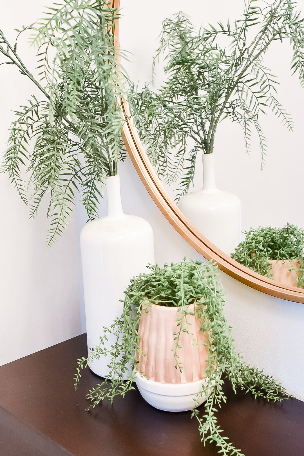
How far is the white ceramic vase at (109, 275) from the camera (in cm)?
73.0
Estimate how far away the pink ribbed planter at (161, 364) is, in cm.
60.9
